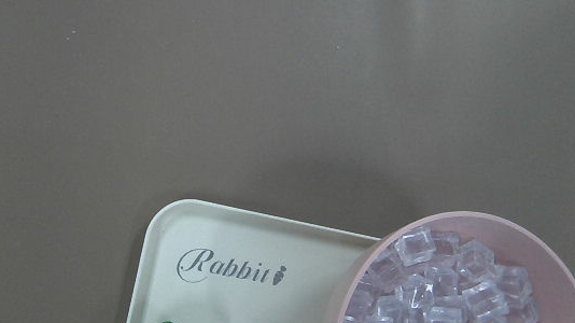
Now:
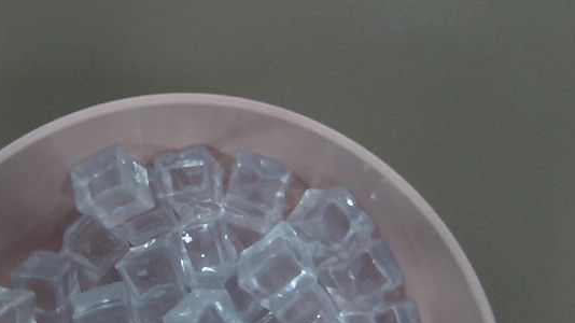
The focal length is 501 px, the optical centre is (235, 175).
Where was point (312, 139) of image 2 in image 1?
[530, 244]
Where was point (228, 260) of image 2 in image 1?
[457, 293]
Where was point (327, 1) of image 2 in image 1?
[483, 153]
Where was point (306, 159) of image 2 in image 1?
[510, 251]
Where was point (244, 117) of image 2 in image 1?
[503, 228]
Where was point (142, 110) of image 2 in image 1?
[467, 216]
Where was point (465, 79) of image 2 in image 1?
[546, 214]
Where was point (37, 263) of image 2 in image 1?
[364, 277]
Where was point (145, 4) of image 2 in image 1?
[388, 132]
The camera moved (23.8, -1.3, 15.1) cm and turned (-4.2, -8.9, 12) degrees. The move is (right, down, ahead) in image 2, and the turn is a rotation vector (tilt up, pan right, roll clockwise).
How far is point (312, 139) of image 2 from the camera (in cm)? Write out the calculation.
Match in image 1: (530, 244)
Lens distortion: small
With the camera's turn undone = (530, 244) rotated by (4.2, 8.9, -12) degrees = (650, 134)
Parallax in x = 650 - 312 = 338 px
Pixels from centre = 650 - 235 = 415 px
Depth = (focal length * move right - pixels from centre * move ahead) / parallax = (501 * 23.8 - 415 * 15.1) / 338 = (11923.8 - 6266.5) / 338 = 5657.3 / 338 = 16.7 cm
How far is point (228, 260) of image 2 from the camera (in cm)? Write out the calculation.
Match in image 1: (457, 293)
Lens distortion: small
With the camera's turn undone = (457, 293) rotated by (4.2, 8.9, -12) degrees = (572, 203)
Parallax in x = 572 - 228 = 344 px
Pixels from centre = 572 - 235 = 337 px
Depth = (focal length * move right - pixels from centre * move ahead) / parallax = (501 * 23.8 - 337 * 15.1) / 344 = (11923.8 - 5088.7) / 344 = 6835.1 / 344 = 19.9 cm
